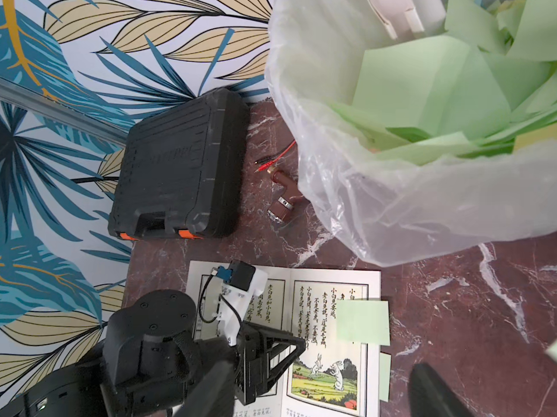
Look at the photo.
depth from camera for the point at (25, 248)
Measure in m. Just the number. 0.720
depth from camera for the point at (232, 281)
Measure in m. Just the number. 0.370
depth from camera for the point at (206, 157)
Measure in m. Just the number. 0.572
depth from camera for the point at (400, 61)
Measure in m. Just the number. 0.177
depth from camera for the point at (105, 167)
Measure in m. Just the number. 0.862
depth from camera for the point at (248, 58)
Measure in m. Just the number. 0.551
